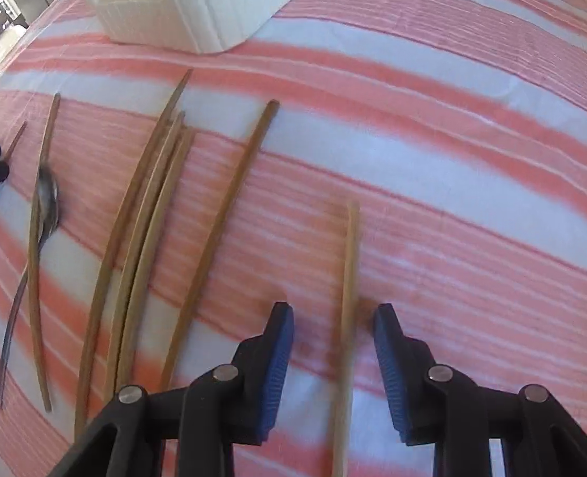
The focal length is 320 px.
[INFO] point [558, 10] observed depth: 0.160m
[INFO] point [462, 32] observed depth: 0.158m
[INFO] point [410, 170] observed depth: 0.136m
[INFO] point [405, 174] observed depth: 0.136m
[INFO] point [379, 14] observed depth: 0.170m
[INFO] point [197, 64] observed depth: 0.177m
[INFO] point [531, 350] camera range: 0.103m
